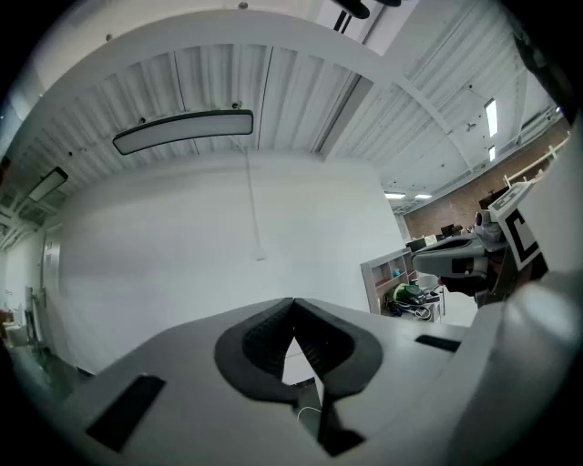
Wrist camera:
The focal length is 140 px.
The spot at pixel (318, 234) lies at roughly 132.0 centimetres from the camera.
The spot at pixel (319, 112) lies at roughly 114.6 centimetres from the camera.
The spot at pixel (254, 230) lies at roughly 118.5 centimetres from the camera.
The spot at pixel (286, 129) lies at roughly 130.4 centimetres from the camera.
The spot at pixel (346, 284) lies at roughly 123.9 centimetres from the camera.
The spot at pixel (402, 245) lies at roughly 159.6 centimetres from the camera.
